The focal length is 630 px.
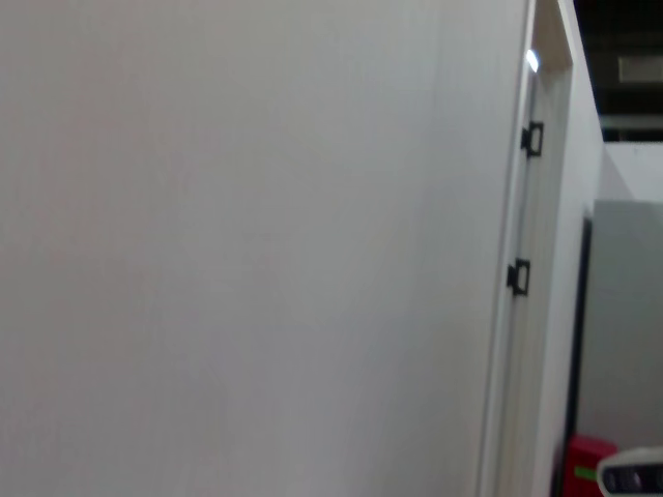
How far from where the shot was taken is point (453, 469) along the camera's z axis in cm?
116.8

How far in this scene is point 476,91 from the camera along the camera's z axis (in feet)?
3.479

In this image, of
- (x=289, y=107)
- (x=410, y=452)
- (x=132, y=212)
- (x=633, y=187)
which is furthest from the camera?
(x=633, y=187)

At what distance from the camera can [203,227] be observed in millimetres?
453

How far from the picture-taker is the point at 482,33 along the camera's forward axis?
106.1 cm

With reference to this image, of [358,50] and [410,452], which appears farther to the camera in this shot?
[410,452]

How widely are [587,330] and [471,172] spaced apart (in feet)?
5.732

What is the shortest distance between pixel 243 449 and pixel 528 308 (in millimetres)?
1611

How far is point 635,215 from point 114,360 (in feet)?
8.397

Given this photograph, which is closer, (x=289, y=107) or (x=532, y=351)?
(x=289, y=107)

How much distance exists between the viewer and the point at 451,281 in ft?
3.403

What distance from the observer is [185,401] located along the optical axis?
457 millimetres

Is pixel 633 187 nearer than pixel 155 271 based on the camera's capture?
No

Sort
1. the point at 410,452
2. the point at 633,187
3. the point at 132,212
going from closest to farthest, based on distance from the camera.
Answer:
the point at 132,212
the point at 410,452
the point at 633,187

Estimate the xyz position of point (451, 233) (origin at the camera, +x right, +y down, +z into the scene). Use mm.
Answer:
(201, -31, 1009)

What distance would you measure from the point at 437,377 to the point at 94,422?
719 millimetres

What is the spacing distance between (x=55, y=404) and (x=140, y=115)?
17.6 centimetres

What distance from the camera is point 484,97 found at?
3.652 ft

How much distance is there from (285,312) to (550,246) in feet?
5.169

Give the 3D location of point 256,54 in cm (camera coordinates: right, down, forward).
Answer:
(-5.3, -15.3, 48.8)

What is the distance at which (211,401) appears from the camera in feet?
1.588

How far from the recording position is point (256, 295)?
1.716 feet

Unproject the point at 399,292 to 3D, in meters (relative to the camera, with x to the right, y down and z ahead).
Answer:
(0.098, 0.053, 0.831)
